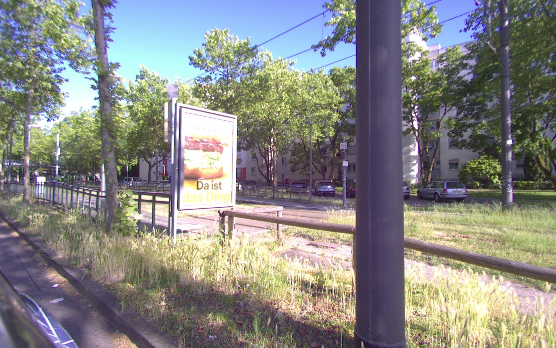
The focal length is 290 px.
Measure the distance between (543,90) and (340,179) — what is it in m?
27.8

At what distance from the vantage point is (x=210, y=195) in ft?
19.1

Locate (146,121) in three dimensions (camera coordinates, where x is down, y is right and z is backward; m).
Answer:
(-5.72, -14.59, -33.19)

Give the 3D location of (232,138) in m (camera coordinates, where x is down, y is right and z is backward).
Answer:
(-0.71, -0.88, -6.22)

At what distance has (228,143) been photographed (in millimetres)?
6156

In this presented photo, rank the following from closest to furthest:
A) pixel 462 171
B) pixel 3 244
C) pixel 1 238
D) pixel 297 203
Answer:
pixel 3 244, pixel 1 238, pixel 297 203, pixel 462 171

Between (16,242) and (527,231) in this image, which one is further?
(527,231)

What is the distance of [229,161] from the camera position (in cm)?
619

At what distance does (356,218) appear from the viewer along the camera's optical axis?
999 centimetres

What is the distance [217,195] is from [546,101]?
27.5 metres

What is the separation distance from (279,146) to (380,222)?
27.9 meters

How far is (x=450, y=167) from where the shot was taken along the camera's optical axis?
3828cm

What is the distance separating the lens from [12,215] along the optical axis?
10.4 meters

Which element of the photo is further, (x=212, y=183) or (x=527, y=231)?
(x=527, y=231)

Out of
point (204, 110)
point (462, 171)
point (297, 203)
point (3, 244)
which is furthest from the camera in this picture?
point (462, 171)

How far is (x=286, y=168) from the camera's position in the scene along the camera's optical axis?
53.7 metres

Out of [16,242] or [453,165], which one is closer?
[16,242]

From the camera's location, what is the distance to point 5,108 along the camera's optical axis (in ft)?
68.5

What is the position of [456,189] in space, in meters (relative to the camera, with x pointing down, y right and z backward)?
(1.02, 11.90, -18.82)

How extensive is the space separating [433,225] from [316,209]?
18.7 ft

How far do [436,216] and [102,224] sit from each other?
35.3 ft

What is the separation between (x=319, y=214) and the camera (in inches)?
471

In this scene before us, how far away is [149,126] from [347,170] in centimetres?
2984
